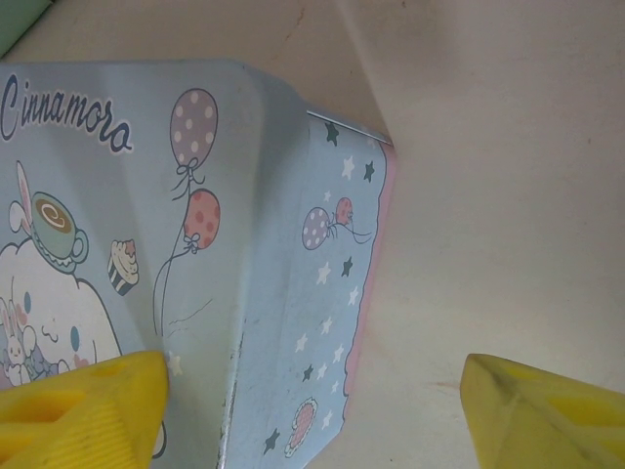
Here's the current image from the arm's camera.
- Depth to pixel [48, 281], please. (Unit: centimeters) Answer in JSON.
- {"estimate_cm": 12.8}
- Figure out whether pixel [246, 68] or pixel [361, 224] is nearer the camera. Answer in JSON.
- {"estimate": "pixel [246, 68]"}
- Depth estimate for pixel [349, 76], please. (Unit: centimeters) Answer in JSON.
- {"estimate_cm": 14.4}
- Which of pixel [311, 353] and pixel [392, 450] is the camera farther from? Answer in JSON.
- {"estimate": "pixel [392, 450]"}
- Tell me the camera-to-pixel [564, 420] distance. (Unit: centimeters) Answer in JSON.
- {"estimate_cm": 6.3}
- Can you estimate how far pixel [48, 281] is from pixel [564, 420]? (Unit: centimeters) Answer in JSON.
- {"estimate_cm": 14.6}
